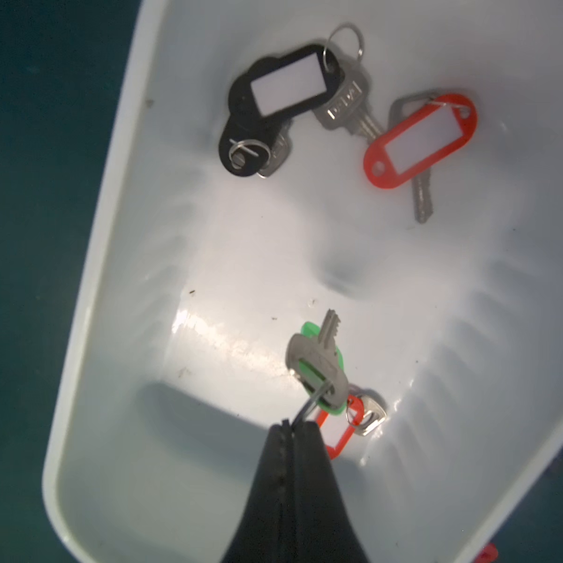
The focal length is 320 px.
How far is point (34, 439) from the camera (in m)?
0.197
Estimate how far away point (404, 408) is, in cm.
17.4
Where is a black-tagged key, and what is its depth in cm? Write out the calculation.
Pixel: (287, 85)
Edge pixels: (229, 110), (337, 61)
Size in the image = √((337 - 229)² + (110 - 61)²) = 119 px
True size ≈ 4.6 cm
Depth = focal length · true size / size in the image = 320 · 4.6 / 119 = 12.4 cm
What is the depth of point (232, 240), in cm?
15.4
